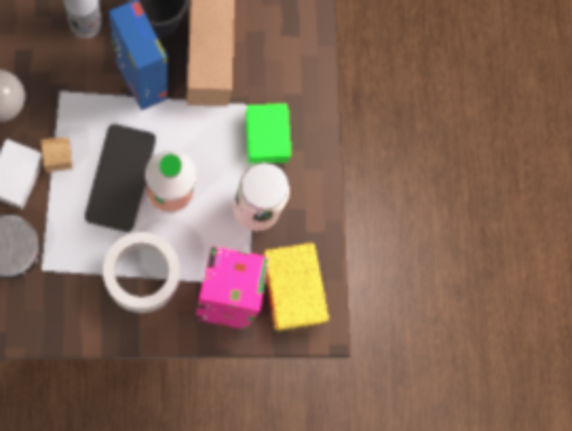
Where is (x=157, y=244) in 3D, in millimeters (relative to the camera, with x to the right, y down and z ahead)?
(-175, 39, 1383)

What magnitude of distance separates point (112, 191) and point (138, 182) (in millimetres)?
38

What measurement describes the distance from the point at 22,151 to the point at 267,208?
0.364 meters

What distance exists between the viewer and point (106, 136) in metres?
1.449

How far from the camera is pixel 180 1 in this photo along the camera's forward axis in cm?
147.0

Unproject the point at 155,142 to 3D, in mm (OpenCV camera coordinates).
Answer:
(-188, -105, 1456)

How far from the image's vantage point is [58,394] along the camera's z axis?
6.793 feet

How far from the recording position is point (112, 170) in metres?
1.439

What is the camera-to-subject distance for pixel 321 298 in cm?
140.1

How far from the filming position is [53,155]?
1403mm

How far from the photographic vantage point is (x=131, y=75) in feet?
4.546

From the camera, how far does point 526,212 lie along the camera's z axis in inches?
89.44
